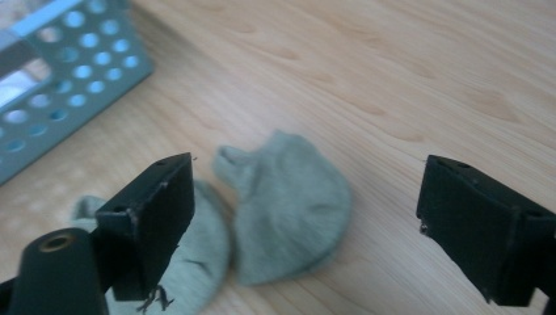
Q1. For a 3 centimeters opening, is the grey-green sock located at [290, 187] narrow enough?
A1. no

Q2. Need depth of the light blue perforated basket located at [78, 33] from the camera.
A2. Estimated at 16.1 centimeters.

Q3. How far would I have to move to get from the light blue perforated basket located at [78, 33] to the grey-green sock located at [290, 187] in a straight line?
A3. Somewhere around 15.1 centimeters.

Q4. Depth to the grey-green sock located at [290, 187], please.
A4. The grey-green sock located at [290, 187] sits about 17.1 centimeters away.

